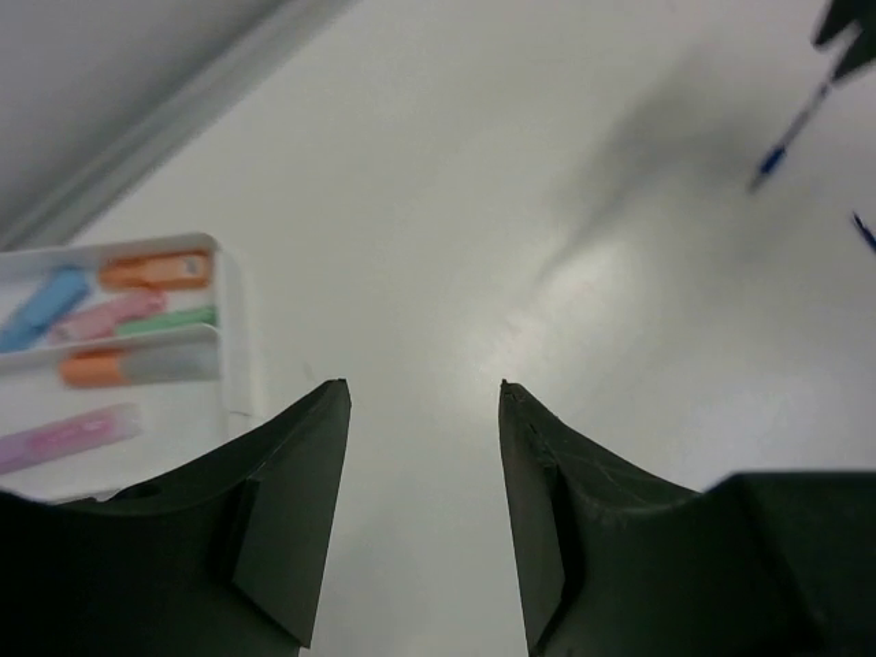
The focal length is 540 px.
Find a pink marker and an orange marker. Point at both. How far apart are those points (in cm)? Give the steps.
Pink marker: at (96, 322), depth ≈ 40.1 cm
Orange marker: at (186, 270), depth ≈ 41.2 cm
Offset across the image ≈ 7.5 cm
Depth offset = 41.2 - 40.1 = 1.1 cm
Total distance = sqrt(offset across the image^2 + depth offset^2) = sqrt(7.5^2 + 1.1^2) = 7.6 cm
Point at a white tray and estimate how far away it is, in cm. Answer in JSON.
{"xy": [189, 416], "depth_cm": 39.7}
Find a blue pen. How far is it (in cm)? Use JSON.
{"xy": [776, 153], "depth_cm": 46.8}
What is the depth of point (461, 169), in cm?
45.5
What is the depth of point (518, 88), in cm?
47.4
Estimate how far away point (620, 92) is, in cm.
47.8
